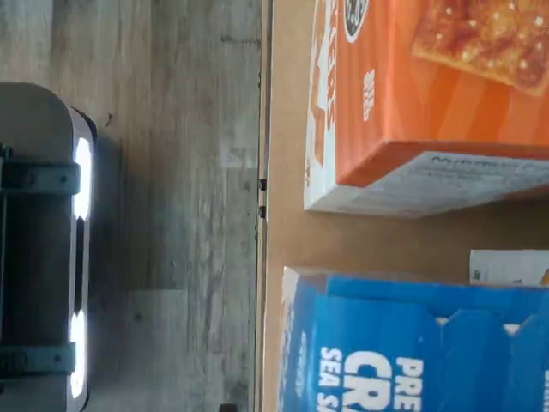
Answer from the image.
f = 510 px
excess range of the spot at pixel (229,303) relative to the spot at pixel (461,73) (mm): 903
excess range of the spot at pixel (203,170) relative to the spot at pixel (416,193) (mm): 835
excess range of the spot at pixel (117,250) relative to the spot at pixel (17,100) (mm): 322
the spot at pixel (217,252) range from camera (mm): 1032
